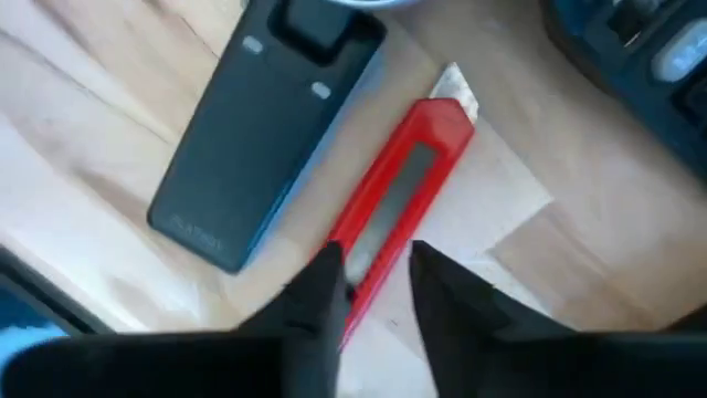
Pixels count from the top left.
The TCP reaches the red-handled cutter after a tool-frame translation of 0.006 m right, 0.014 m up and 0.028 m forward.
